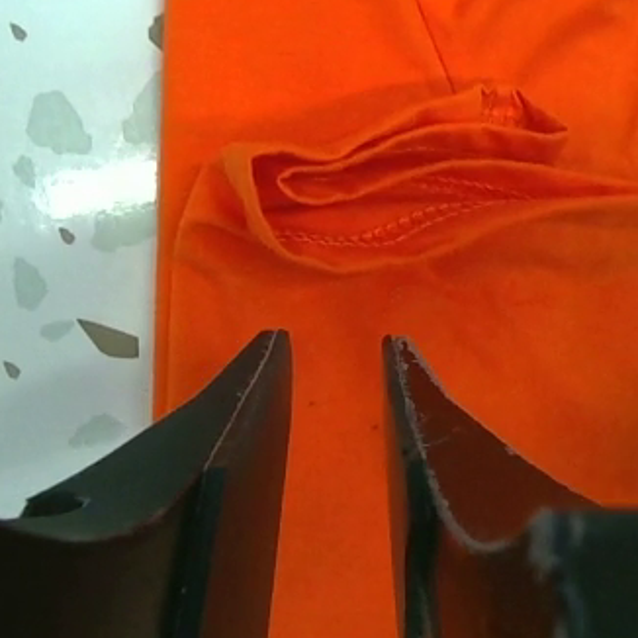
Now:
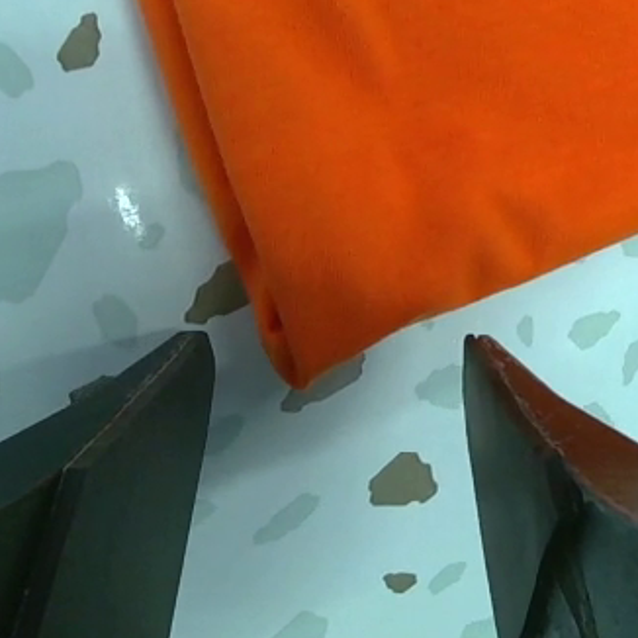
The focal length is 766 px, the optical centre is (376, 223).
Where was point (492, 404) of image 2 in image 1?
on the gripper
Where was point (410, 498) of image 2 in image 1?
out of view
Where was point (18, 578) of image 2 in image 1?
on the gripper
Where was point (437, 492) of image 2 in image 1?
out of view
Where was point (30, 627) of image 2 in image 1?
on the gripper
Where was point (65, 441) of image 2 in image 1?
on the gripper
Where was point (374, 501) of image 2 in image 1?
out of view
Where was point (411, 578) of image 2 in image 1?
out of view
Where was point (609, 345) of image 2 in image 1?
out of view
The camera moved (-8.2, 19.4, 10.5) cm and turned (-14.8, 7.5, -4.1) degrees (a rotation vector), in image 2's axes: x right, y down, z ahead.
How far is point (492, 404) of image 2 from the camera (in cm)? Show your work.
In image 1: it moves with the camera, so can't triangulate
Estimated depth ≈ 11.3 cm
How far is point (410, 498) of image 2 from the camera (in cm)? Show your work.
In image 1: out of view, so can't triangulate
Estimated depth ≈ 18.6 cm
